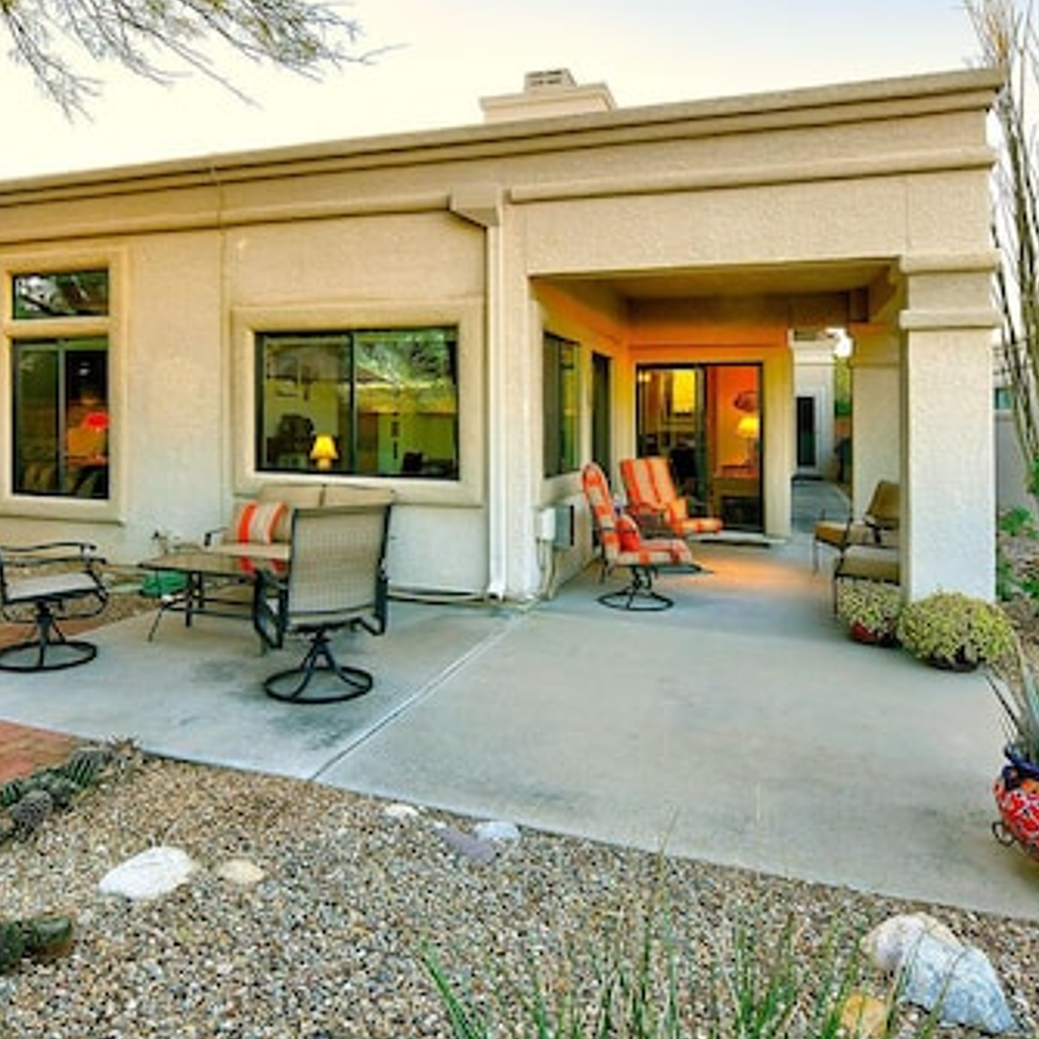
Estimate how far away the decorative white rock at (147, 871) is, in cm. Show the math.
Edges: (105, 895), (191, 857)
Actual size ≈ 33.3 cm
Apparent size = √((191 − 105)² + (895 − 857)²) = 94 px
Focal length ≈ 840 px
Depth = focal length × actual size / apparent size = 840 × 33.3 / 94 = 297.6 cm
